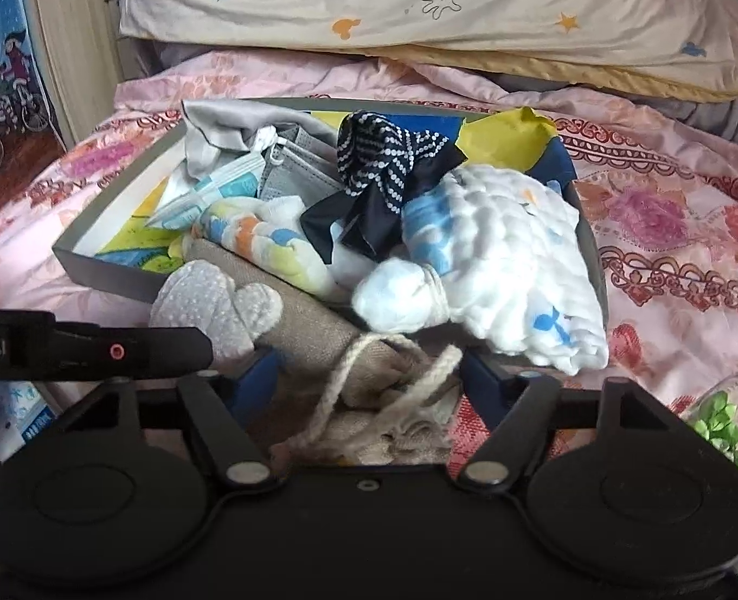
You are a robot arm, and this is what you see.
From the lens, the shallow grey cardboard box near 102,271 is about 0.239 m away.
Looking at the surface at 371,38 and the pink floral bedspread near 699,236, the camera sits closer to the pink floral bedspread near 699,236.
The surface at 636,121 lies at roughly 0.367 m from the camera.
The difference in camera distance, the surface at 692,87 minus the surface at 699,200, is 0.043 m.
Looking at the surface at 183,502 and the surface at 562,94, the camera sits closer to the surface at 183,502.
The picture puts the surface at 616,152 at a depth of 0.333 m.
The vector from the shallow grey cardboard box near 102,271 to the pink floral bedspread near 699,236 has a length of 0.481 m.
